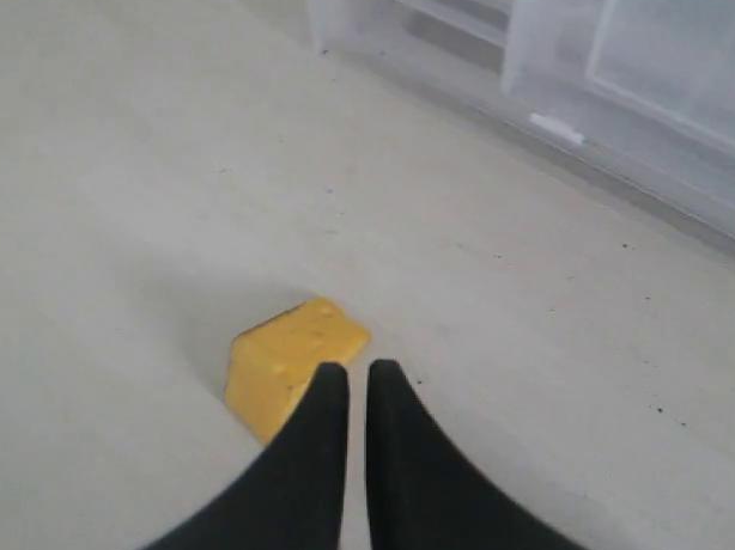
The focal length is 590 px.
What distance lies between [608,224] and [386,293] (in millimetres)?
132

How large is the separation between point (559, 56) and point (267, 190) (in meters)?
0.174

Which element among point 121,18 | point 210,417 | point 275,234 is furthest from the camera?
point 121,18

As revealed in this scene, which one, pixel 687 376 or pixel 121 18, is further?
pixel 121 18

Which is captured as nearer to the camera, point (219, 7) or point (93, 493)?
point (93, 493)

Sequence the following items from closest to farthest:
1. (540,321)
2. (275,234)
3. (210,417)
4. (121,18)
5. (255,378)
1. (255,378)
2. (210,417)
3. (540,321)
4. (275,234)
5. (121,18)

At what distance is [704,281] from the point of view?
0.313m

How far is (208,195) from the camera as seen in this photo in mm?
344

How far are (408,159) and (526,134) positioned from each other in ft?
0.238

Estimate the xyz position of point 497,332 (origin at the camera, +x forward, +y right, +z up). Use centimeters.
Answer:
(29.8, 6.5, -2.9)

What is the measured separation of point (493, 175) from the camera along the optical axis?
1.147ft

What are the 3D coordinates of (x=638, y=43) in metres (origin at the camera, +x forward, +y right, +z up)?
(0.264, 0.122, 0.104)

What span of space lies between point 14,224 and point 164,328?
0.117 m

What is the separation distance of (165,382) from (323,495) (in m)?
0.232

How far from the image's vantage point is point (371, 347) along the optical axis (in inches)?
11.58

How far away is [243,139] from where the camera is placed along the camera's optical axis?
366 mm

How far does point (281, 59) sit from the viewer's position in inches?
15.94

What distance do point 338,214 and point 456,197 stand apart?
0.070 metres

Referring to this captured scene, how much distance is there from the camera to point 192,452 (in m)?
0.269

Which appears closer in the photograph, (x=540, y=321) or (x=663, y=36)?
(x=663, y=36)

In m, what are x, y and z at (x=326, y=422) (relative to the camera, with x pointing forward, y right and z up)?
(0.092, -0.006, -0.023)

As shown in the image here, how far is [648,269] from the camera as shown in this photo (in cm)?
31.6

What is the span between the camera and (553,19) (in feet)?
0.905
